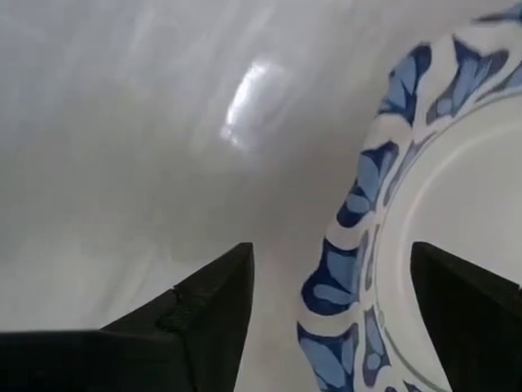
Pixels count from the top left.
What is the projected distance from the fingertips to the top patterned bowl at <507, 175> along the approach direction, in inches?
1.6in

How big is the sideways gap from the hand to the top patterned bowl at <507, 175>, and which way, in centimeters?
7.1cm to the right

